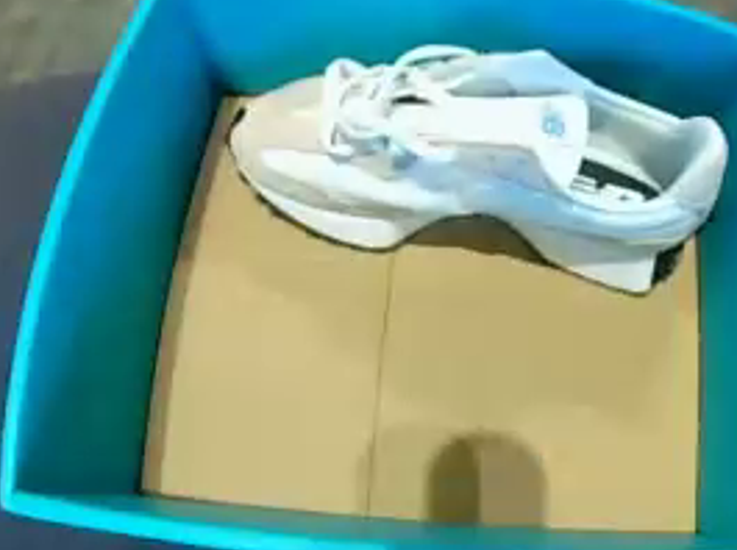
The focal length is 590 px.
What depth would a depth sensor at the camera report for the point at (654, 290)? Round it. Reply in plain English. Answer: From the lens, the point at (654, 290) is about 36 centimeters away.
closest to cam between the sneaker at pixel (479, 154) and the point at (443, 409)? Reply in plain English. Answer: Comparing how far the sneaker at pixel (479, 154) and the point at (443, 409) are from the camera, the nearer is the sneaker at pixel (479, 154).
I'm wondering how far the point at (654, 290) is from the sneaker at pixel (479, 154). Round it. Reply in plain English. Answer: The direct distance between the sneaker at pixel (479, 154) and the point at (654, 290) works out to 17 centimeters.
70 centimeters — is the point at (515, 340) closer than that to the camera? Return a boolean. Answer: True
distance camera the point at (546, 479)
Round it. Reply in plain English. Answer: The camera sees the point at (546, 479) at a depth of 32 centimeters.
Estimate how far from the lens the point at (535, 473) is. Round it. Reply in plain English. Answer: Relative to the camera, the point at (535, 473) sits at a depth of 32 centimeters.
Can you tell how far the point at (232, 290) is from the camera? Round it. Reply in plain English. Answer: The point at (232, 290) lies at roughly 37 centimeters from the camera.
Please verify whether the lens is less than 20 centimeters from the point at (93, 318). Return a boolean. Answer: False
